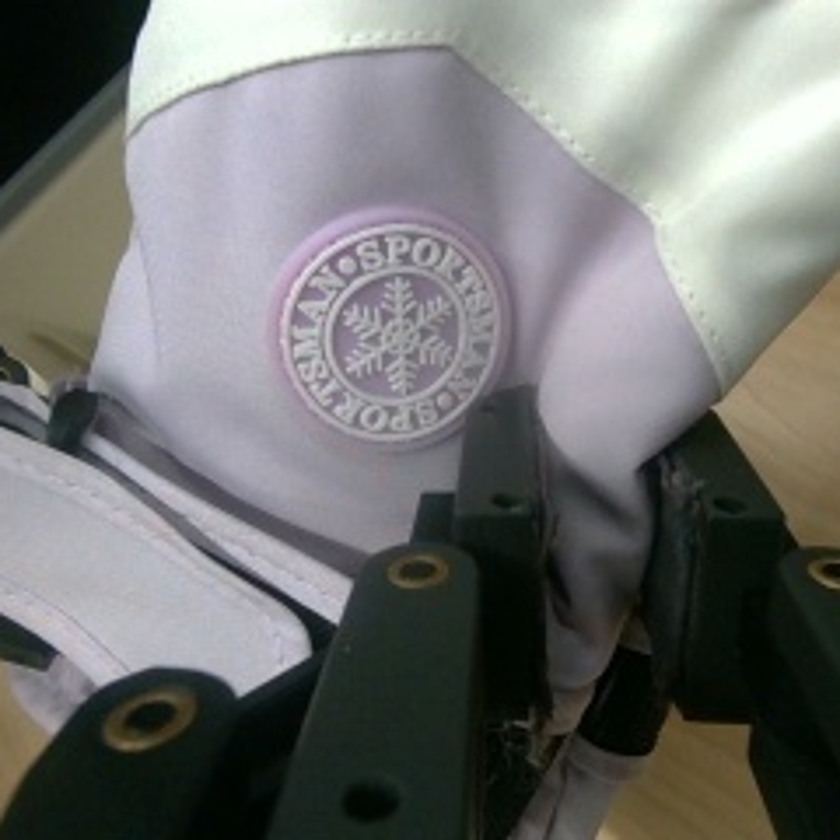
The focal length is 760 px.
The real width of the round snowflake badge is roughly 2.3 cm.
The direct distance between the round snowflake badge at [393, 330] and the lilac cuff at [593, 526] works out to 3.2 cm.
